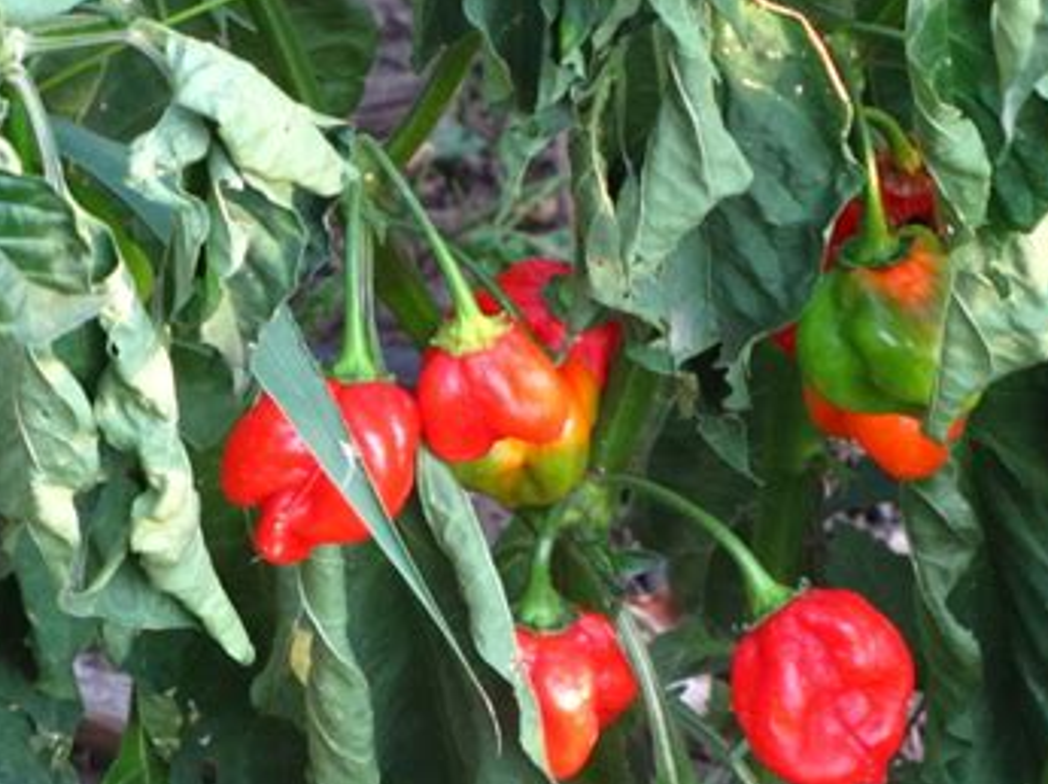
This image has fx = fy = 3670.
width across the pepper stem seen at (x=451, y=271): 0.3 centimetres.
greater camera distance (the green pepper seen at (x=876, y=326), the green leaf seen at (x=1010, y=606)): The green leaf.
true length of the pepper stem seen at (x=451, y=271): 4.9 centimetres.
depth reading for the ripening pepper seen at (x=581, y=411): 79.7 centimetres.
